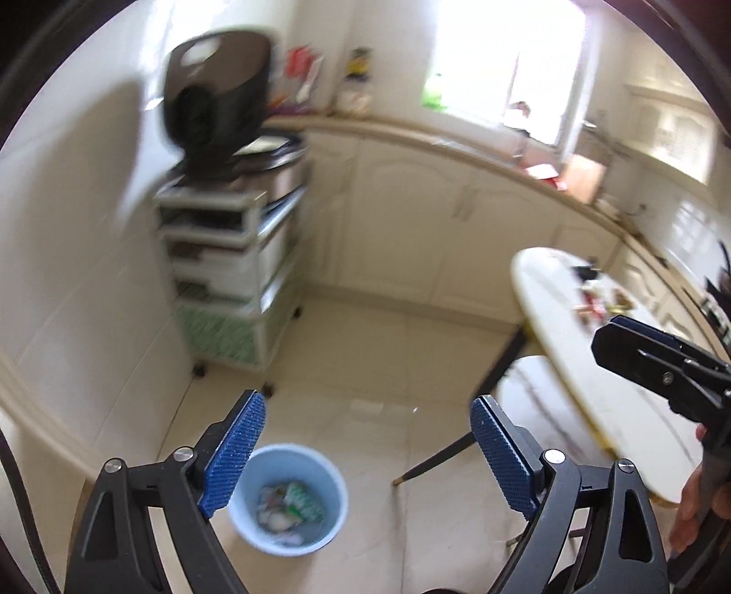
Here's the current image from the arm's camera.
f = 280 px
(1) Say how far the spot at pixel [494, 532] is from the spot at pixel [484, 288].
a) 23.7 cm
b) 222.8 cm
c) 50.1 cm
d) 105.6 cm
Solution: d
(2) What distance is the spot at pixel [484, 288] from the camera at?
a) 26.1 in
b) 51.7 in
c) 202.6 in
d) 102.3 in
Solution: b
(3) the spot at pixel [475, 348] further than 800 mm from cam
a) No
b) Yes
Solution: b
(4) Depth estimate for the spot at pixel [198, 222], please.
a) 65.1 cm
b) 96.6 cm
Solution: a
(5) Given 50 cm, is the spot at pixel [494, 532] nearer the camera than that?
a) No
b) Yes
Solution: a
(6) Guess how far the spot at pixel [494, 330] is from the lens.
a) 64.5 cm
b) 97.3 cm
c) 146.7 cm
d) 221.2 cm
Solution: c
